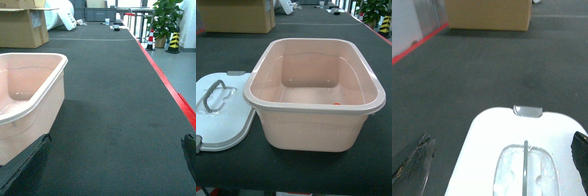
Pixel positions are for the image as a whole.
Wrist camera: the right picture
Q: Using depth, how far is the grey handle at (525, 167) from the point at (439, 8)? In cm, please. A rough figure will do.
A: 113cm
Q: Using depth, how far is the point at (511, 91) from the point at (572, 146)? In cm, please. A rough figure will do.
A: 36cm
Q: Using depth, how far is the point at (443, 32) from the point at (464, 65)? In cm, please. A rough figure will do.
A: 50cm
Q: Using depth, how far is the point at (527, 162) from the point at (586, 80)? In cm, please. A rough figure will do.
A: 35cm
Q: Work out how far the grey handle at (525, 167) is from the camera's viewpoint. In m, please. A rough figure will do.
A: 0.27m
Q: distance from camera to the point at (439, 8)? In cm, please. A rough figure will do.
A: 107cm
